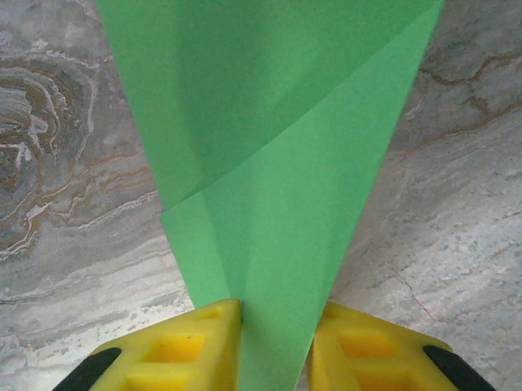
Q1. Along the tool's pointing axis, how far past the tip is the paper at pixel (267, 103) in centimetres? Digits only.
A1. 3.9

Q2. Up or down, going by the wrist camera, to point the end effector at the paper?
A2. up

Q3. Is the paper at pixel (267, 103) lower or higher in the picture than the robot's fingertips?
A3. higher

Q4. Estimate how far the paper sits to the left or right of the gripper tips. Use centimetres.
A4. 0.1 to the left

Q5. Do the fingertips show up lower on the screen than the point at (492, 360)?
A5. no

